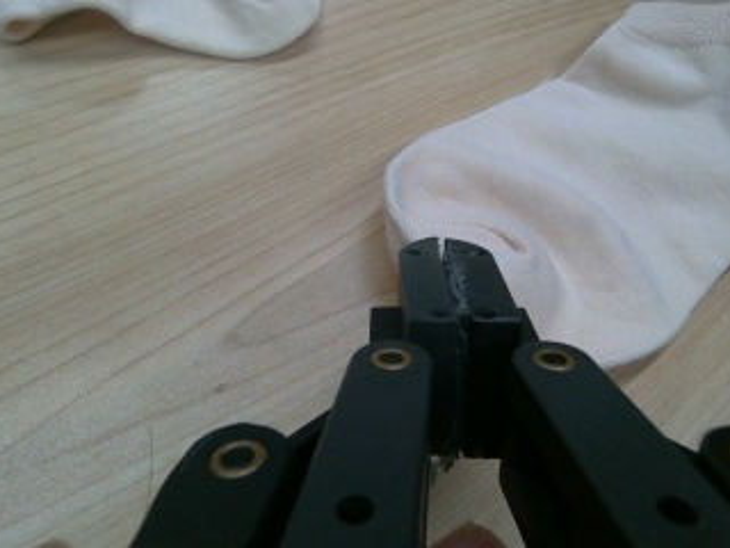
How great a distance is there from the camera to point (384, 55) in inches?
6.37

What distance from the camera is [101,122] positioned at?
5.30 inches

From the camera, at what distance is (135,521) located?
9.4 cm

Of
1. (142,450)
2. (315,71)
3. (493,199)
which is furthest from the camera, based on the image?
(315,71)

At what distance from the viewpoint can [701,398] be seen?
12.0 cm

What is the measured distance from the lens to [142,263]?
0.118 meters

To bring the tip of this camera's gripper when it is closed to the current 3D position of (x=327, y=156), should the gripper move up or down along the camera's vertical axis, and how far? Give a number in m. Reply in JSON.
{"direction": "up", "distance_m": 0.040}

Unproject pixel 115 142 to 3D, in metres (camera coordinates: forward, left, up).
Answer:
(0.132, 0.065, 0.034)

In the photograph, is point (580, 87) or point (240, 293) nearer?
point (240, 293)

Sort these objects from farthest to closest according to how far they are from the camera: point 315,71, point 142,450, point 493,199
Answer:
point 315,71
point 493,199
point 142,450

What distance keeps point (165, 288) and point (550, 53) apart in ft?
0.498

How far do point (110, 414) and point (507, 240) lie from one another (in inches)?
3.73

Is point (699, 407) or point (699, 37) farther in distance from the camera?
point (699, 37)

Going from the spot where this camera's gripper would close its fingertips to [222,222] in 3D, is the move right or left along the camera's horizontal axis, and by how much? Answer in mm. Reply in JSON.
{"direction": "left", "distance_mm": 51}

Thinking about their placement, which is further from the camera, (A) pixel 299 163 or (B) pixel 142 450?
(A) pixel 299 163

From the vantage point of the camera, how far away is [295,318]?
11.6cm

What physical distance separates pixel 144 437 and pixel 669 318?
0.406 ft

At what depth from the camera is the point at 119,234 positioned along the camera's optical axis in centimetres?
12.0

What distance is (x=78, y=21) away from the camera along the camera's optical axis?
15.0 centimetres

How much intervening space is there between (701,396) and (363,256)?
93 millimetres

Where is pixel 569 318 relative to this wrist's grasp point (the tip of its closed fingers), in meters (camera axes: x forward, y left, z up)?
(0.000, -0.032, -0.003)

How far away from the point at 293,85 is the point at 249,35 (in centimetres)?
2.4

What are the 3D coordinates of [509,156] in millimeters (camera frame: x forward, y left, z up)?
(137, -41, 33)

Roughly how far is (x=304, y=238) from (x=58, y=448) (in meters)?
0.067

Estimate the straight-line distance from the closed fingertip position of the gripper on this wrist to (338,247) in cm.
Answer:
3.0

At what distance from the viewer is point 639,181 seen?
0.141 metres

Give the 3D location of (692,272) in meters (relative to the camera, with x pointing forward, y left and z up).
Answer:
(0.133, -0.092, 0.000)
